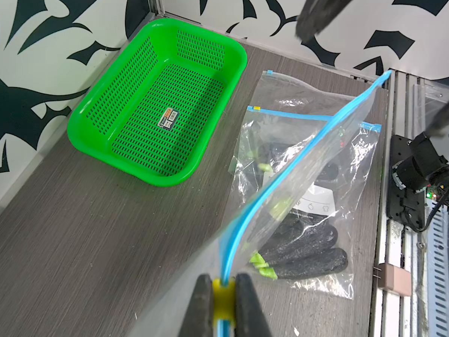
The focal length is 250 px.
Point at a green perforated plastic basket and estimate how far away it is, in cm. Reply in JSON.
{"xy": [144, 121], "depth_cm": 58.1}
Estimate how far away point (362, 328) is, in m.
0.42
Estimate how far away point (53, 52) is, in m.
0.52
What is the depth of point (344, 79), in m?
0.68
